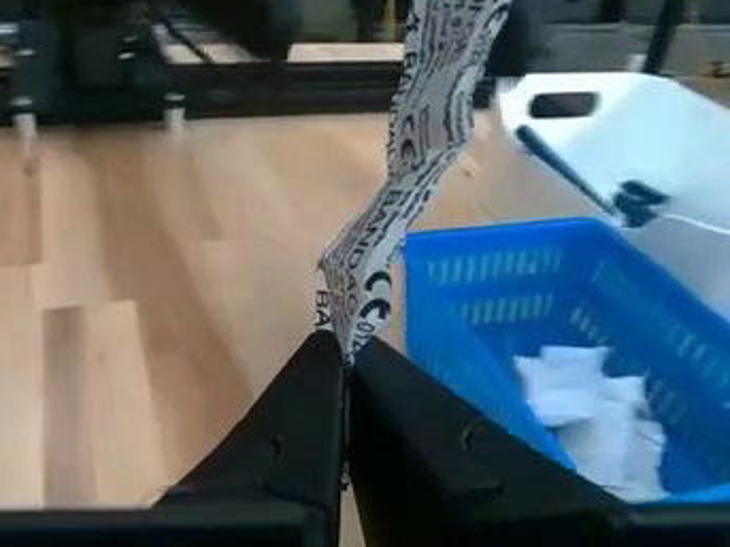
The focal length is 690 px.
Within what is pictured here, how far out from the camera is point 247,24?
9.7cm

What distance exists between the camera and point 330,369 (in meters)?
0.090

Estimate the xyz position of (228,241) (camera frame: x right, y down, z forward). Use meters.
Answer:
(-0.079, -0.019, 0.394)

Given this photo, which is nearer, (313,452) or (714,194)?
(313,452)

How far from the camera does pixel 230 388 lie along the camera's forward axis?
0.989 feet

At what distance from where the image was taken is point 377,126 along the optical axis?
0.564 metres

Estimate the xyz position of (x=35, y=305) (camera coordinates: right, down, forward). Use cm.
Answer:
(-16.1, 1.6, 32.2)

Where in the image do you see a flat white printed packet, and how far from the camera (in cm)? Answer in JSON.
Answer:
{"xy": [437, 92], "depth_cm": 10.1}

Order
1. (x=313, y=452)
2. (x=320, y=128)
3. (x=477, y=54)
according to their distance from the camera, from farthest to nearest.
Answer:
(x=320, y=128) > (x=477, y=54) > (x=313, y=452)

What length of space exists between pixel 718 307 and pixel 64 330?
11.22 inches

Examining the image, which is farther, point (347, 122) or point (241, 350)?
point (347, 122)

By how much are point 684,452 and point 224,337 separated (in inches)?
8.04

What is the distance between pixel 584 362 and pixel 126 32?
0.390 m

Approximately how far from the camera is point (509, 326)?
359mm

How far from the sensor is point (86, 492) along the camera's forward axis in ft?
0.808

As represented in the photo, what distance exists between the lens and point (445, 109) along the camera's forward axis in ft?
0.325

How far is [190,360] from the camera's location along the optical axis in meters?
0.311

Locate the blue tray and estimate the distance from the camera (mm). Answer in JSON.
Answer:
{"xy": [611, 369], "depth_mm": 344}

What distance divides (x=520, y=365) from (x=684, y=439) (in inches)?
2.80
